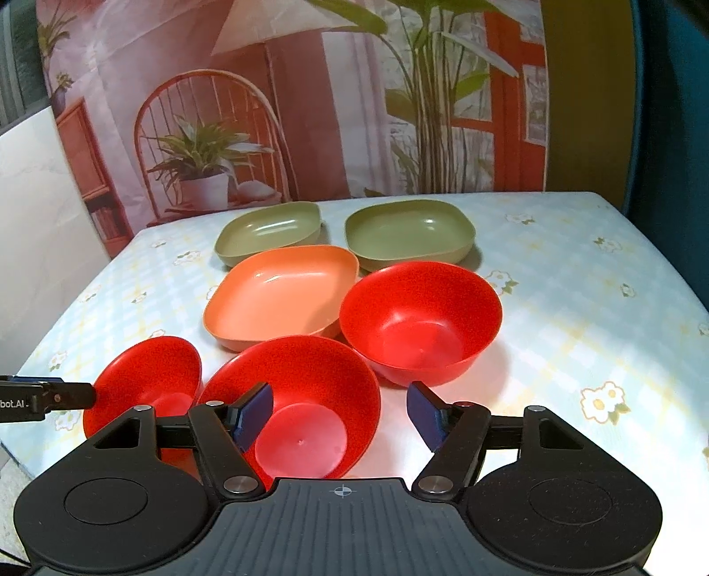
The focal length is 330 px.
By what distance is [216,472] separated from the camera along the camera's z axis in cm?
6.0

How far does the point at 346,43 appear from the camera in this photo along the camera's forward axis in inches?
17.26

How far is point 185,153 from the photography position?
64.3 cm

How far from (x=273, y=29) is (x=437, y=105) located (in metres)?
0.33

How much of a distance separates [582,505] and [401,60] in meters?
0.61

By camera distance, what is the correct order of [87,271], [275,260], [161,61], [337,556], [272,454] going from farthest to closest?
[87,271]
[161,61]
[275,260]
[272,454]
[337,556]

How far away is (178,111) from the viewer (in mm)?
573

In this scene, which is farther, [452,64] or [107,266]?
[107,266]

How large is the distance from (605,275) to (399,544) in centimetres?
39.3

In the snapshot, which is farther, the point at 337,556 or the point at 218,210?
the point at 218,210

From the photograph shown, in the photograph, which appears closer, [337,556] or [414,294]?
[337,556]

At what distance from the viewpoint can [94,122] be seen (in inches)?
23.63

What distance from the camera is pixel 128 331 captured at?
36.5cm

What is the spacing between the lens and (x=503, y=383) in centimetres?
22.4

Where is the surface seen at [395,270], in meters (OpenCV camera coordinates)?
(0.048, -0.034, 0.279)

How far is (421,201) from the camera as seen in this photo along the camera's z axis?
424 millimetres

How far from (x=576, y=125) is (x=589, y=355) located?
47.8cm

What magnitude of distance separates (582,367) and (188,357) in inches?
12.48

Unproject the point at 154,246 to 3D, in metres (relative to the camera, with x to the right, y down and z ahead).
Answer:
(-0.356, -0.126, 0.568)

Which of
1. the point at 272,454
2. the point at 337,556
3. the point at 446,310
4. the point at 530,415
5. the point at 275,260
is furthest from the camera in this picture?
the point at 275,260

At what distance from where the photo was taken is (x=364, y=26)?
0.41 metres

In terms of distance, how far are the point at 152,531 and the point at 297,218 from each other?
19.02 inches

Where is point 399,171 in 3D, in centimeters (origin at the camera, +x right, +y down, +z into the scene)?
(11.4, -26.5, 58.9)
